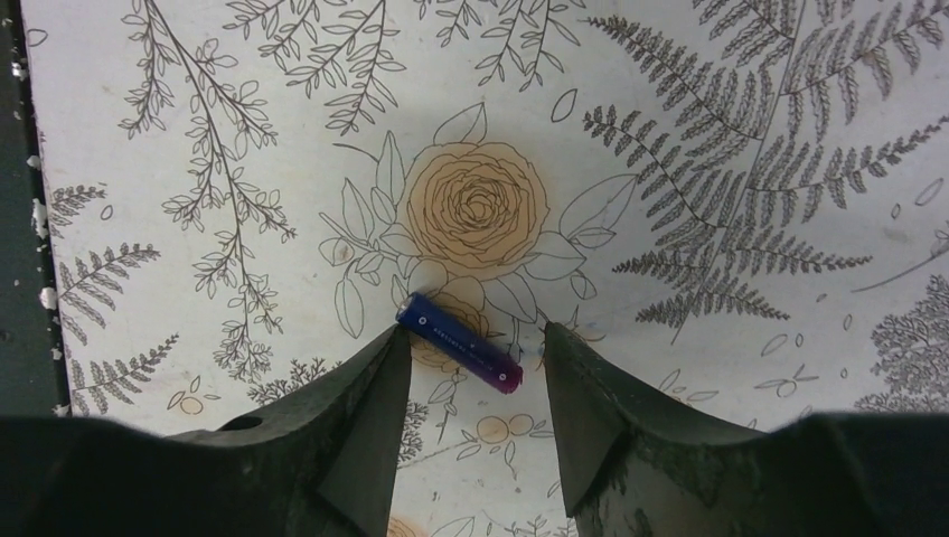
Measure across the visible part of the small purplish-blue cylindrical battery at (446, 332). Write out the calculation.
Actual size ≈ 4.4 cm
Endpoints: (406, 305), (521, 383)
Apparent size = sqrt((521 - 406)^2 + (383 - 305)^2) = 139 px
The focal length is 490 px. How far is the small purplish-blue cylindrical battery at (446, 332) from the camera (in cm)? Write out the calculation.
Distance = focal length * actual size / apparent size = 490 * 4.4 / 139 = 15.5 cm
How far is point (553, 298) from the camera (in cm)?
14.7
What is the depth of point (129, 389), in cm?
15.7
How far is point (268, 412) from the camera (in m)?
0.081
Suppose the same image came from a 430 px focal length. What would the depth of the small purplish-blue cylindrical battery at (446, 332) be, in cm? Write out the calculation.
Distance = focal length * actual size / apparent size = 430 * 4.4 / 139 = 13.6 cm
